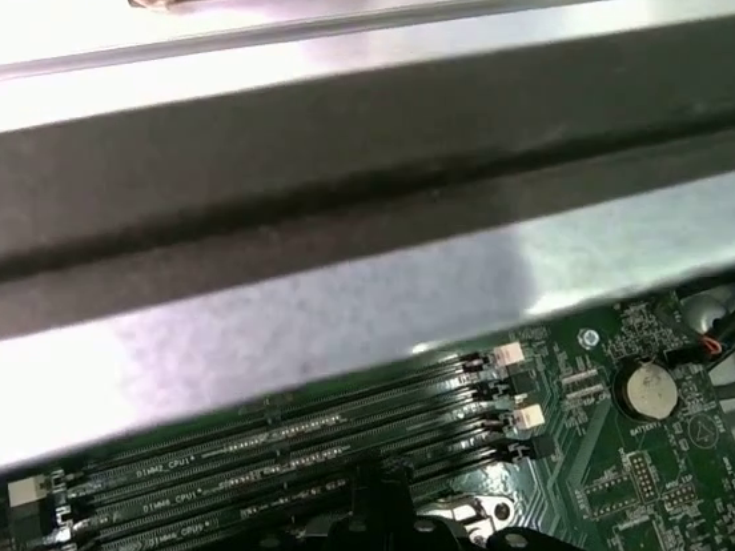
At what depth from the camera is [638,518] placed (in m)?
0.186

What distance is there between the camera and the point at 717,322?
225 mm

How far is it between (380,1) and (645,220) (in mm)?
236

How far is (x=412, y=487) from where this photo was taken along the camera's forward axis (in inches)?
6.80

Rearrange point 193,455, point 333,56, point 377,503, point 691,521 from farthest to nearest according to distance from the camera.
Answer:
point 333,56
point 691,521
point 193,455
point 377,503

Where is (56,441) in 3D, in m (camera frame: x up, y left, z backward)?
(-0.009, 0.016, -0.026)

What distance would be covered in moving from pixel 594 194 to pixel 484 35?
0.235 m

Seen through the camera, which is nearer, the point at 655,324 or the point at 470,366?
the point at 470,366

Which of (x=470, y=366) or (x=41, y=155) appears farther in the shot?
(x=470, y=366)

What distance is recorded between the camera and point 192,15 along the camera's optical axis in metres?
0.222

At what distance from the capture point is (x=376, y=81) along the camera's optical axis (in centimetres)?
3.3

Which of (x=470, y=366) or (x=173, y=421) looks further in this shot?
(x=470, y=366)

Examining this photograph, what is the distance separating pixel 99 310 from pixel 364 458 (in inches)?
6.16

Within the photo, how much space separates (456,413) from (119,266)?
6.48 inches

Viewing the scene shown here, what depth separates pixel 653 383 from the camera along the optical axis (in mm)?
193

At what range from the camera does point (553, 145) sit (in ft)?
0.117

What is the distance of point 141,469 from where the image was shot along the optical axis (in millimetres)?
160

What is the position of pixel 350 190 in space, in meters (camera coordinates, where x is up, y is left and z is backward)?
(0.005, 0.001, -0.032)

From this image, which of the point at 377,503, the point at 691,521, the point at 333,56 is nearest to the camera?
the point at 377,503

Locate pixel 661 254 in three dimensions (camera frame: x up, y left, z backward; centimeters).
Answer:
(0.1, -2.0, -3.6)

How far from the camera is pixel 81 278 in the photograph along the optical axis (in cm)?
2.8

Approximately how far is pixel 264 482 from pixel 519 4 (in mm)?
238
